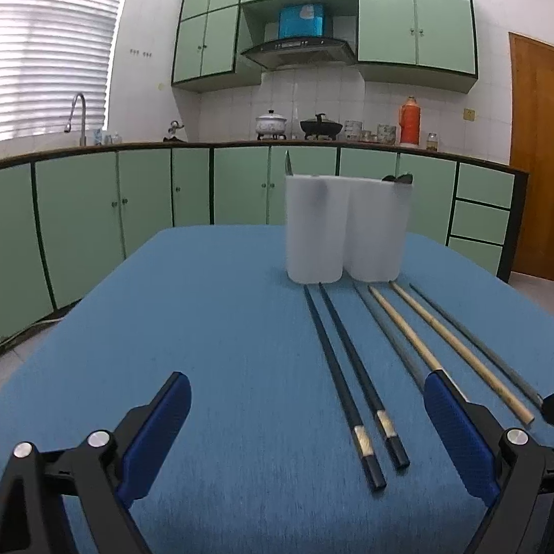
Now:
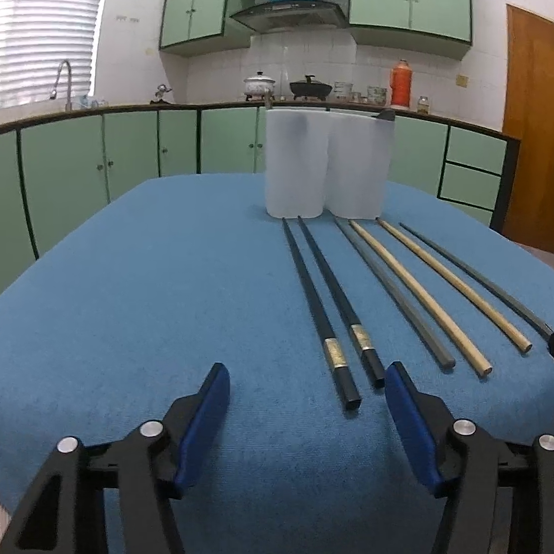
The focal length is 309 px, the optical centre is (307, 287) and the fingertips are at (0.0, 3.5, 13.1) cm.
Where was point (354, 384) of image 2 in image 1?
[380, 470]
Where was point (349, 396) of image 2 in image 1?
[376, 481]
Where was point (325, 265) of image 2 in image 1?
[348, 342]
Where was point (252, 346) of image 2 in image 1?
[287, 432]
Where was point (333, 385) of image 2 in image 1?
[362, 470]
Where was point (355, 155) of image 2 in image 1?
[373, 220]
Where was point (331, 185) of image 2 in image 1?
[350, 249]
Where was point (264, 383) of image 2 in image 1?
[301, 468]
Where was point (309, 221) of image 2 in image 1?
[330, 286]
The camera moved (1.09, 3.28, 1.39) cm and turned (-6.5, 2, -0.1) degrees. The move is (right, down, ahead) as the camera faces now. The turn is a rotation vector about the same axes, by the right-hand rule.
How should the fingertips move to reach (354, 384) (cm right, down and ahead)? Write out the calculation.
In image 1: (380, 470)
Lens distortion: too large to triangulate
Estimated depth ≈ 12.7 cm
Right of the camera ≈ 2.0 cm
Down from the camera ≈ 4.2 cm
From the fingertips = (right, down, depth) - fingertips = (2.0, 4.2, 12.7) - (0.0, 3.5, 13.1) = (2.0, 0.7, -0.4) cm
Would the fingertips close on that exact spot? maybe
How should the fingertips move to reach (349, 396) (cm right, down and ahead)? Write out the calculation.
In image 1: (376, 481)
Lens distortion: too large to triangulate
Estimated depth ≈ 12.1 cm
Right of the camera ≈ 1.7 cm
Down from the camera ≈ 4.5 cm
From the fingertips = (right, down, depth) - fingertips = (1.7, 4.5, 12.1) - (0.0, 3.5, 13.1) = (1.7, 1.0, -1.0) cm
Would the fingertips close on that exact spot? yes
